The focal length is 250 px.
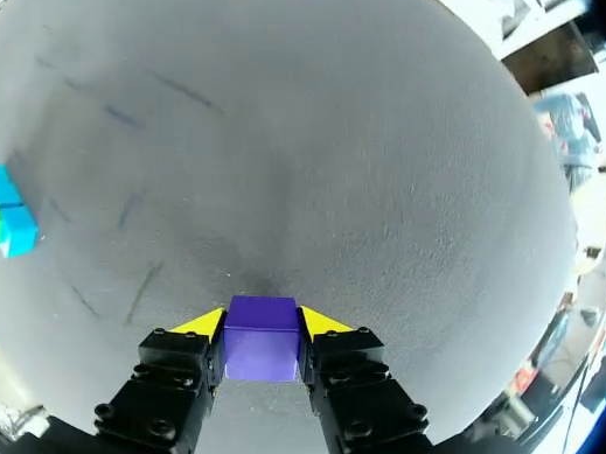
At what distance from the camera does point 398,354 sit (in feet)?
0.46

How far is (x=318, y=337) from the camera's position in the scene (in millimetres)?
79

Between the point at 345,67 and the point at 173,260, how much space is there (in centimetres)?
14.4

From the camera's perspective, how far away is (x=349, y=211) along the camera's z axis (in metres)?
0.12

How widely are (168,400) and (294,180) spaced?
0.352 ft

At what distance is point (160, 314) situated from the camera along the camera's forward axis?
12.7 centimetres

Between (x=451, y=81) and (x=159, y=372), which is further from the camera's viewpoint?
(x=451, y=81)

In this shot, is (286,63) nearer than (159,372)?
No

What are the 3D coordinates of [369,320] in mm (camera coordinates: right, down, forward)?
(40, 55, 135)

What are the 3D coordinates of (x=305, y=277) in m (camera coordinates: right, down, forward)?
(0.001, 0.026, 0.129)

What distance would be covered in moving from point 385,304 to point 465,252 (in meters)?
0.06

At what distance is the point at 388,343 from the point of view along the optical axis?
0.14 meters

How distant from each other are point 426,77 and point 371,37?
0.04 m

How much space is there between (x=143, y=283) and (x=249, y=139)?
0.10 meters

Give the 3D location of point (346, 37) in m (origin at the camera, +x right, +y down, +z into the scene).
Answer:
(0.029, -0.109, 0.111)

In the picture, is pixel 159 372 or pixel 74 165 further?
pixel 74 165

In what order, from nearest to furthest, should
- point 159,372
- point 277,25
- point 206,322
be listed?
point 159,372, point 206,322, point 277,25

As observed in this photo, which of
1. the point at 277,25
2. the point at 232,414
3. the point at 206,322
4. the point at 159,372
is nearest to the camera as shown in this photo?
the point at 159,372

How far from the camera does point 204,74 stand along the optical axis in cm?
10.9

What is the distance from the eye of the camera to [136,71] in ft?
0.34

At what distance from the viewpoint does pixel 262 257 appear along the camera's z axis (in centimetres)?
12.6

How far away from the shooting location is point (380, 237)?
128mm
